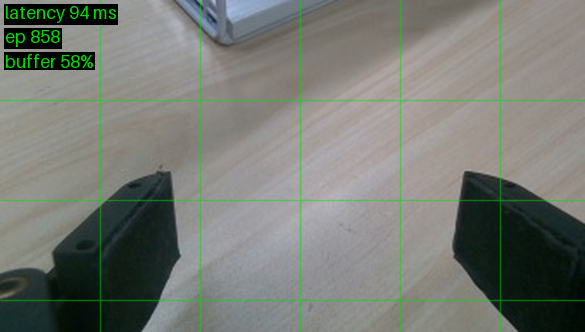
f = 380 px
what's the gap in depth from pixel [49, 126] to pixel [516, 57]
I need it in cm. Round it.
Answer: 5
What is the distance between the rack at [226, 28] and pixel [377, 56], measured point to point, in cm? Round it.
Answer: 8
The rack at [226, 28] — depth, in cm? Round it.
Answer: 18
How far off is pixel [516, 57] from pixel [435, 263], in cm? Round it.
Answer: 13
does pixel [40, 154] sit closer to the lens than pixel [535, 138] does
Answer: yes
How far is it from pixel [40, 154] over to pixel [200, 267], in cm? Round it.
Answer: 8
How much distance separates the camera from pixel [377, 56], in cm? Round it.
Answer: 19
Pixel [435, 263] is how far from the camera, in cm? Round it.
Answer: 14
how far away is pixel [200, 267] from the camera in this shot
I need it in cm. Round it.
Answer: 13
